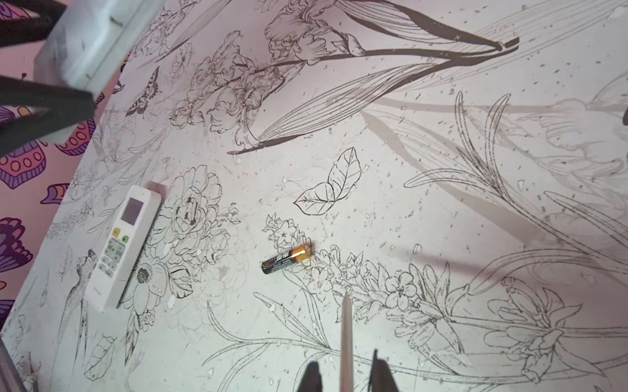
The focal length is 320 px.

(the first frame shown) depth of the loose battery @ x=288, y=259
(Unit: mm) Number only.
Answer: 242
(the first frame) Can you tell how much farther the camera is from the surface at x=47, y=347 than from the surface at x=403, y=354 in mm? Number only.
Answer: 258
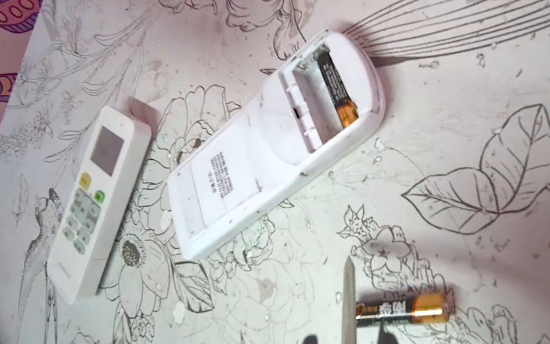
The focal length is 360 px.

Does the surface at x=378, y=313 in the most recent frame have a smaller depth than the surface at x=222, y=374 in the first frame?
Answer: yes
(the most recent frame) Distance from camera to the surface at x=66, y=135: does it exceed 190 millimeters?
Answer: yes
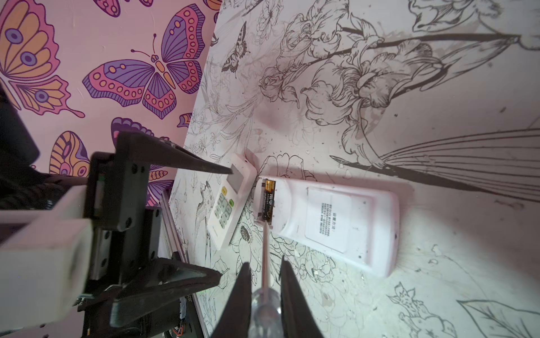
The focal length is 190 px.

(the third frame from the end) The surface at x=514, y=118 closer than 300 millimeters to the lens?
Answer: yes
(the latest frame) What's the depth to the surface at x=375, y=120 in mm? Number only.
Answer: 153
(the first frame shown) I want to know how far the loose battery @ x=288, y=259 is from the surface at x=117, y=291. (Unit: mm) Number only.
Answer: 237
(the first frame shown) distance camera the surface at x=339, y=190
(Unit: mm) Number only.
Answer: 246
